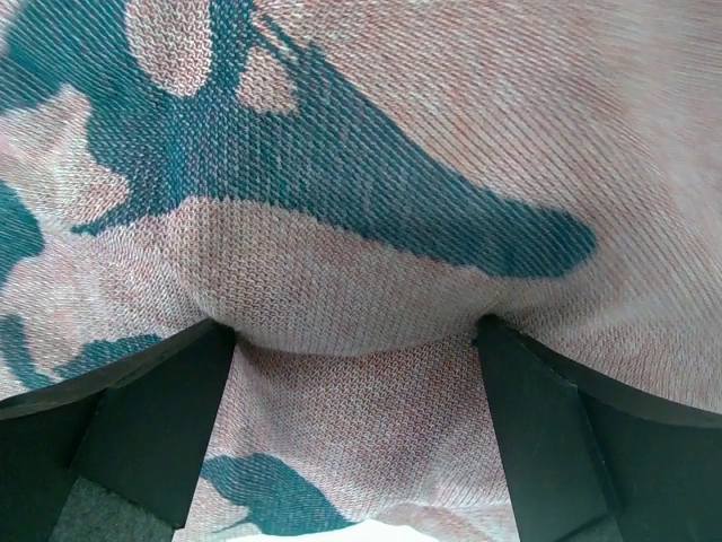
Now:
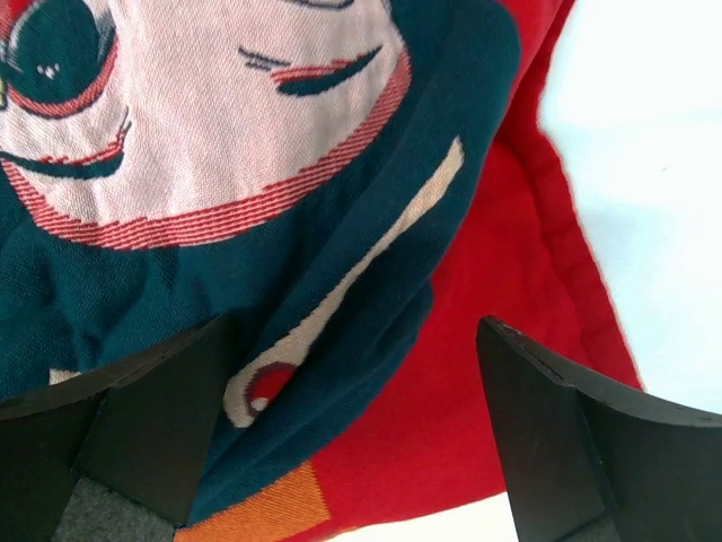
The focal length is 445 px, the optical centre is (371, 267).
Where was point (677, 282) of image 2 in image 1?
out of view
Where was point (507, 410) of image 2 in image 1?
on the gripper
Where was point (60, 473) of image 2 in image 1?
on the gripper
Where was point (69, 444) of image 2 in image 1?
on the gripper
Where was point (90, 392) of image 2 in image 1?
on the gripper
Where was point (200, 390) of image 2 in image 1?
on the gripper
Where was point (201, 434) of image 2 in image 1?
on the gripper
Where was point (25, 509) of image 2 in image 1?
on the gripper
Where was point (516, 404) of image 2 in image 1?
on the gripper
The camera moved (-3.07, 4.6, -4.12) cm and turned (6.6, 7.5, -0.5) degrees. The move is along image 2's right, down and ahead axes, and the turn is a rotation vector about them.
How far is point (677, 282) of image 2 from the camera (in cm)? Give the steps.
In image 1: out of view, so can't triangulate
Depth ~ 24.1 cm
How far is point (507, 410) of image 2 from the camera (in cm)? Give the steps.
In image 1: it moves with the camera, so can't triangulate
Depth ~ 11.6 cm
